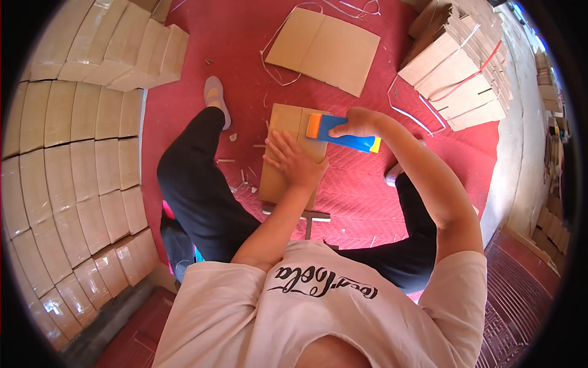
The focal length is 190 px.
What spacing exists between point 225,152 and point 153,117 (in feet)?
1.541

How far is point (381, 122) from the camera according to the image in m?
0.269

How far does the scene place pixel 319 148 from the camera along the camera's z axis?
0.442m

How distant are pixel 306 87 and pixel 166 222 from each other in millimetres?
677

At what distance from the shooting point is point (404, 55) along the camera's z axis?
1.796 feet

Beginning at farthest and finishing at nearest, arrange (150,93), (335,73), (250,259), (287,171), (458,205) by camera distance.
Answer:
(150,93) > (335,73) > (287,171) > (250,259) > (458,205)

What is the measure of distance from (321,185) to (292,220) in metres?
0.376

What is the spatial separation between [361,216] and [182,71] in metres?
1.042

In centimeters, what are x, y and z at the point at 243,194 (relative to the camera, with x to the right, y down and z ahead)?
(-18.8, 4.9, 75.8)

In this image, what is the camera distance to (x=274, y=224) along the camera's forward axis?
341mm

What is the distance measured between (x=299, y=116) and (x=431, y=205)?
0.341 meters

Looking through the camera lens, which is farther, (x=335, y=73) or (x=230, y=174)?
(x=230, y=174)

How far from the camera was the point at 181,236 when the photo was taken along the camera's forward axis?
1.604 feet

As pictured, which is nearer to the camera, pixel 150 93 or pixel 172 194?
pixel 172 194

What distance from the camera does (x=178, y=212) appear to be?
322 mm

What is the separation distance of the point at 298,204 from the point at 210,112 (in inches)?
17.24

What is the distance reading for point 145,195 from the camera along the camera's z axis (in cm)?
81.7

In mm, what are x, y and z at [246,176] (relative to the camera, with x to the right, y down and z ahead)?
(-167, -24, 740)

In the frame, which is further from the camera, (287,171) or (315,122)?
(287,171)

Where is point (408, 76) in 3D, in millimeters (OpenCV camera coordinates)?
(482, -426, 551)

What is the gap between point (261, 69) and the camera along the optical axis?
2.081ft

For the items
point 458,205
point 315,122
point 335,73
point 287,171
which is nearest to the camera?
point 458,205

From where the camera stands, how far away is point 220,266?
0.238 meters
